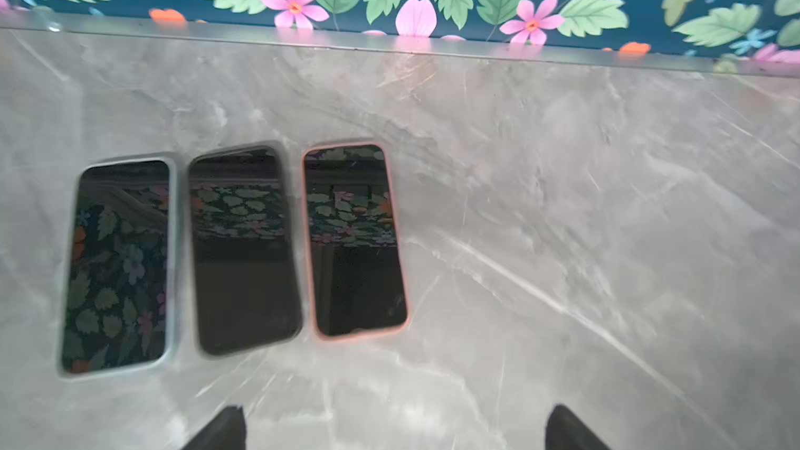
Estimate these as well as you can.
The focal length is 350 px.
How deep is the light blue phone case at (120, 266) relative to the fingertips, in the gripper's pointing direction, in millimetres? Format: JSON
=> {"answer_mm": 155}
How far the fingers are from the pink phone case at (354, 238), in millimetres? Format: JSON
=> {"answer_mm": 191}
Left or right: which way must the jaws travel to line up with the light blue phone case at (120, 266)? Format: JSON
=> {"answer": "left"}
